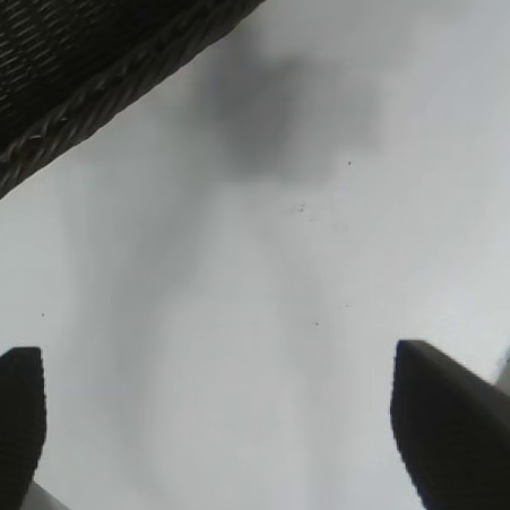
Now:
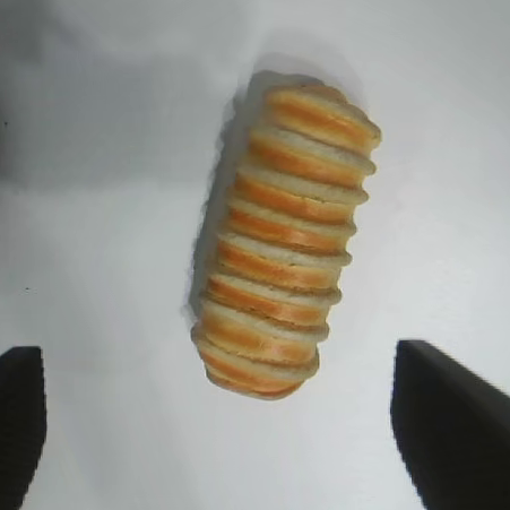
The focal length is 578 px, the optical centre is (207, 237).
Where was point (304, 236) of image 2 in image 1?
out of view
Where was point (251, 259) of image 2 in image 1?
out of view
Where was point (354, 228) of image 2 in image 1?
out of view
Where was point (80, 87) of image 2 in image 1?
[446, 153]
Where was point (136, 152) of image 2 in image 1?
[484, 227]
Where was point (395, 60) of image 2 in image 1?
out of view
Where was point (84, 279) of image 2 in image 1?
[385, 335]
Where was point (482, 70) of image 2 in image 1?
out of view
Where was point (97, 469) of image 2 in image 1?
out of view
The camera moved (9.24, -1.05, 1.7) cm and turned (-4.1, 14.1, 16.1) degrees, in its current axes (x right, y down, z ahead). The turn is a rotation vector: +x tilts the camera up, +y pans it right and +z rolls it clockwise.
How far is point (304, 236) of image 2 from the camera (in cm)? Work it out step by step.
Match in image 1: out of view, so can't triangulate
Estimated depth ≈ 26.2 cm
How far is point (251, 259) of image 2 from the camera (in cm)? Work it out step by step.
Match in image 1: out of view, so can't triangulate
Estimated depth ≈ 26.6 cm
